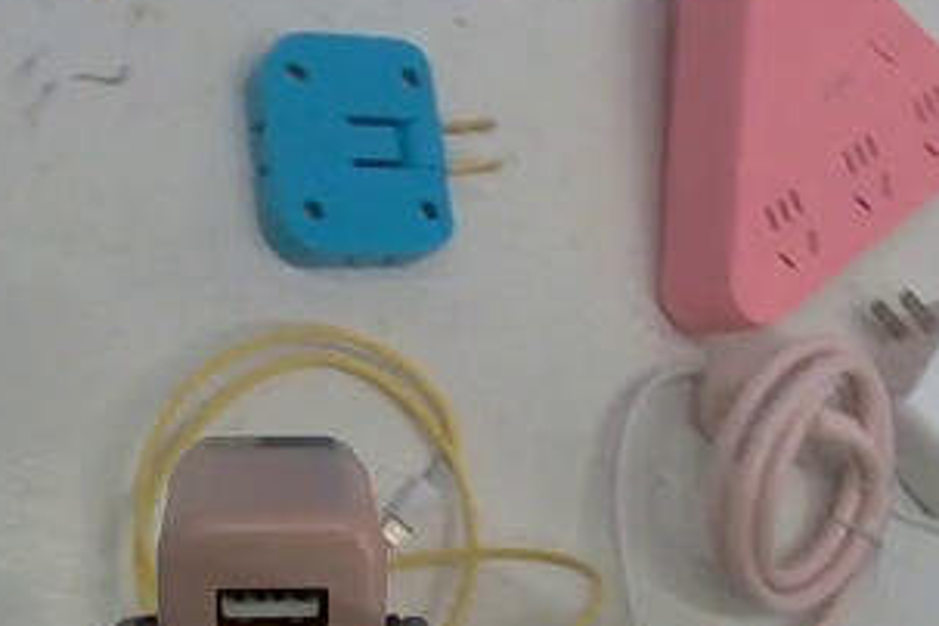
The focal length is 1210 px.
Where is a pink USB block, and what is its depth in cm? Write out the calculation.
Location: (819, 116)
Edges: (675, 18), (865, 250)
Span in the image = √((865 − 675)² + (250 − 18)²) = 300 px
True span ≈ 9.7 cm
Distance from the camera = focal length × true span ÷ span in the image = 1210 × 9.7 ÷ 300 = 39.1 cm
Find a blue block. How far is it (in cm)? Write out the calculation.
Location: (351, 190)
Edges: (337, 34), (359, 265)
Span in the image = √((359 − 337)² + (265 − 34)²) = 232 px
True span ≈ 6.7 cm
Distance from the camera = focal length × true span ÷ span in the image = 1210 × 6.7 ÷ 232 = 34.9 cm
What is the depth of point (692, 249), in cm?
37.6
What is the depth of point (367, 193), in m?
0.337
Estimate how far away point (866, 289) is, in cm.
42.9
